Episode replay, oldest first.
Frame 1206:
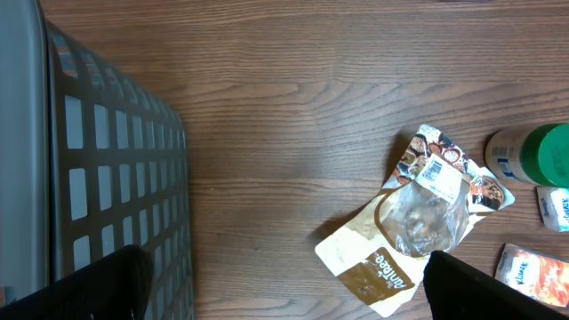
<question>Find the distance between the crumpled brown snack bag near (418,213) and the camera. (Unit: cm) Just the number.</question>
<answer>35.1</answer>
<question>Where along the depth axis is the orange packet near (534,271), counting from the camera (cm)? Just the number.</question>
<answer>34.1</answer>
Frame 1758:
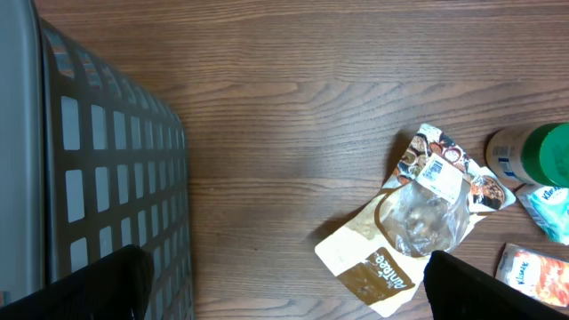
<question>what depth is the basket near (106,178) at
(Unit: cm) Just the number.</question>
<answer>16.5</answer>
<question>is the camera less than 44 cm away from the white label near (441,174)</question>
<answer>Yes.</answer>
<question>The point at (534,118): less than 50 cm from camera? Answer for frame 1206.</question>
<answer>Yes.</answer>
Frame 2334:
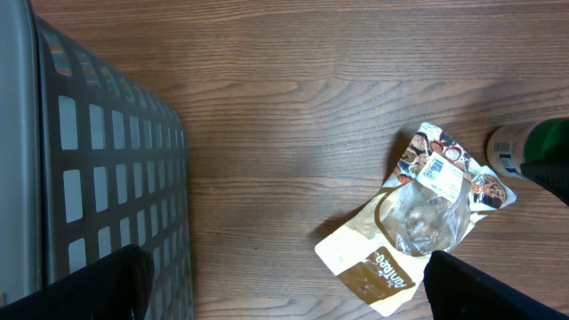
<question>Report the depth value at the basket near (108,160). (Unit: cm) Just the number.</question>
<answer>16.9</answer>
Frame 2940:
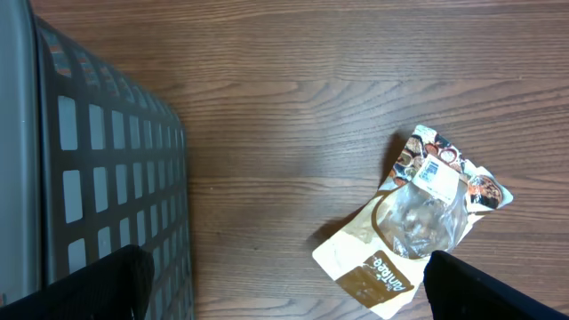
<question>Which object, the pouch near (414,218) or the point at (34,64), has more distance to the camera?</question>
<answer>pouch near (414,218)</answer>
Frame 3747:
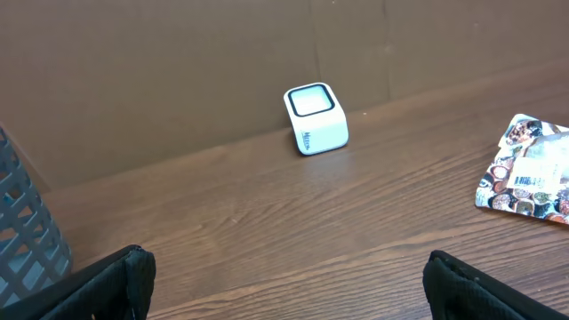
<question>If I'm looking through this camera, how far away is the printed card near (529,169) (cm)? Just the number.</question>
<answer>30.8</answer>
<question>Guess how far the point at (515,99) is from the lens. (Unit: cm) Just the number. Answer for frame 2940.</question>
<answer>35.8</answer>
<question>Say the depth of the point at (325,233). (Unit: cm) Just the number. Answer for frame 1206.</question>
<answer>38.0</answer>
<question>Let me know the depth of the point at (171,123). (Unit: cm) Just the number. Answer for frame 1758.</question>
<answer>30.5</answer>
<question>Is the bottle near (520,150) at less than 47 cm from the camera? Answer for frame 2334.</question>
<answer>Yes.</answer>
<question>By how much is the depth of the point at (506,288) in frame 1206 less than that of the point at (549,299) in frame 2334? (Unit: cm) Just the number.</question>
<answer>29.9</answer>
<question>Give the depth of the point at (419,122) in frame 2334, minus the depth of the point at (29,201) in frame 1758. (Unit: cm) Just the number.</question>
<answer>25.6</answer>
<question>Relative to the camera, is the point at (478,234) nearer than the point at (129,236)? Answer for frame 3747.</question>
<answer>Yes.</answer>
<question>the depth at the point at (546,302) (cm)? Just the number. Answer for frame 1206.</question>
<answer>34.8</answer>
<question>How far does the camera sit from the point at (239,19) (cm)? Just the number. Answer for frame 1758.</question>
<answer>37.0</answer>
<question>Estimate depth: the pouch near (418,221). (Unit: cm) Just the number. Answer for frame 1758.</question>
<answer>33.5</answer>
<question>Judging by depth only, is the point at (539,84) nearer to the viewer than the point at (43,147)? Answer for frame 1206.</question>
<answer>No.</answer>
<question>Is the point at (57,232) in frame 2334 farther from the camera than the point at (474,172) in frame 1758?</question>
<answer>No.</answer>
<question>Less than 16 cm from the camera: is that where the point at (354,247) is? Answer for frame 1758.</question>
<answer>No.</answer>
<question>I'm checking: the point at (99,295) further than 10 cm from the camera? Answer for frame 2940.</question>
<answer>No.</answer>
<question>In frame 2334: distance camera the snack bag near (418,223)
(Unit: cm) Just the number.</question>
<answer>33.4</answer>
